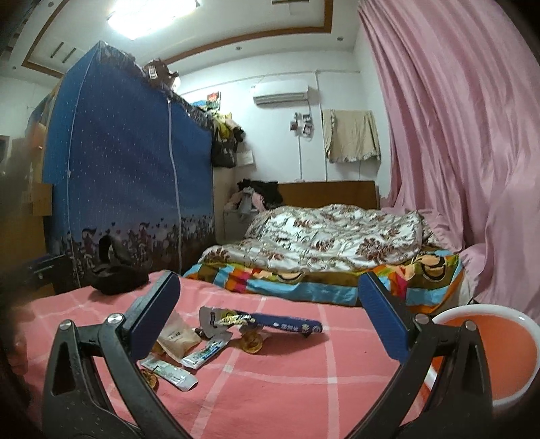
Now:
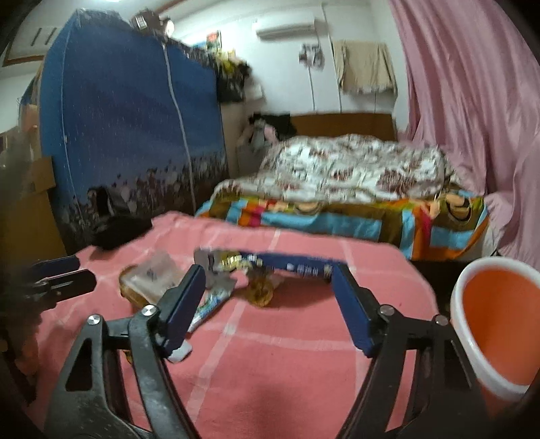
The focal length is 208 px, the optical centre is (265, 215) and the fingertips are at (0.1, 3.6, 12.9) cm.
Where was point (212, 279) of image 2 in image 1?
[212, 332]
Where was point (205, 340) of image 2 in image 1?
[208, 375]
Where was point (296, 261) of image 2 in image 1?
[281, 320]
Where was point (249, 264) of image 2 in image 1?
[244, 321]
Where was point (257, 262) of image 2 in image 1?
[251, 319]
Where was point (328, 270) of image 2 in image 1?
[306, 327]
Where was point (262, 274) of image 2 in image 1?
[253, 329]
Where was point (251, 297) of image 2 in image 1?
[244, 347]
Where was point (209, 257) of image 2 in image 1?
[211, 313]
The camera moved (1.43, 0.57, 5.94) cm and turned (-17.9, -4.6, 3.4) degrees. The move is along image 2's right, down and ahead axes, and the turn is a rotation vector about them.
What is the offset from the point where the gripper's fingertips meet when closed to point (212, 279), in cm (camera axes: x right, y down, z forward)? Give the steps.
In image 1: (212, 332)
Lens distortion: too large to triangulate
Depth by eye ≈ 19.5 cm
Right of the camera ≈ -5.3 cm
Down from the camera ≈ 6.4 cm
Offset = (right, down, depth) − fingertips = (-5.3, 6.4, 19.5) − (0.1, 3.6, 12.9) = (-5.4, 2.8, 6.6) cm
Between the fingers? no
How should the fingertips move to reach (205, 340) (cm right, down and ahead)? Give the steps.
In image 1: (208, 375)
Lens distortion: too large to triangulate
Depth by eye ≈ 13.9 cm
Right of the camera ≈ -4.8 cm
Down from the camera ≈ 10.0 cm
Offset = (right, down, depth) − fingertips = (-4.8, 10.0, 13.9) − (0.1, 3.6, 12.9) = (-4.9, 6.4, 1.0) cm
Between the fingers? no
